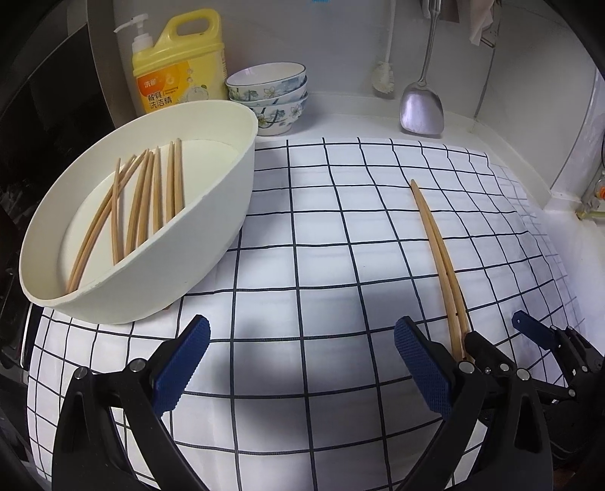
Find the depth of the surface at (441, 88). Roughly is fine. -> 331 mm.
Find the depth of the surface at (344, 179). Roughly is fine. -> 251 mm.
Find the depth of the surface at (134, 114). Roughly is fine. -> 297 mm.
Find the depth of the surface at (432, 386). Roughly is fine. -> 66 mm.
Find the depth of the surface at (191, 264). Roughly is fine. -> 137 mm.
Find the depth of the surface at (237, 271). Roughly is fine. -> 179 mm.
